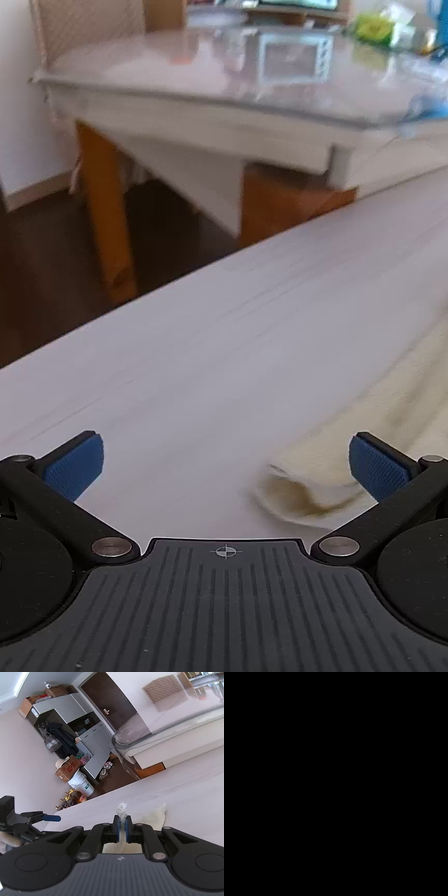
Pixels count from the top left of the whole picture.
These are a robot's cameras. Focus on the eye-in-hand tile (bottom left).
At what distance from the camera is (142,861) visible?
0.050m

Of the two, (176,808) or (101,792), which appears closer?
(176,808)

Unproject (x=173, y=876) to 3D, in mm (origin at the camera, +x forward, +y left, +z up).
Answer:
(38, -25, -38)

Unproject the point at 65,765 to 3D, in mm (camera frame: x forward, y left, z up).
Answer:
(1984, 769, 313)

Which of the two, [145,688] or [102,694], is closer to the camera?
[145,688]

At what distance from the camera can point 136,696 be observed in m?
1.358

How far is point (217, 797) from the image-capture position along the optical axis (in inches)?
5.43

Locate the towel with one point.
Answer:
(122,810)

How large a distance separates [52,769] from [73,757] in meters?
0.425

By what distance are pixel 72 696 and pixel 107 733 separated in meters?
1.376

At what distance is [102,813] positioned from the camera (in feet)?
1.033

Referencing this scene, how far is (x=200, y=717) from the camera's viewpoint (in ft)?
0.549

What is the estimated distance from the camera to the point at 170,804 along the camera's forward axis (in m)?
0.196

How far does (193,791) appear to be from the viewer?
0.180 m

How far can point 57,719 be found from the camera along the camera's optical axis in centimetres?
215.7

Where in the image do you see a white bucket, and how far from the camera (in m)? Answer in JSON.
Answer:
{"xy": [82, 784], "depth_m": 2.154}

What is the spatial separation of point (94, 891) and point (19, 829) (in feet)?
0.904

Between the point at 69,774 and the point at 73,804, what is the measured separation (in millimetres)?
497

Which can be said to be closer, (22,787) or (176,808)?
(176,808)
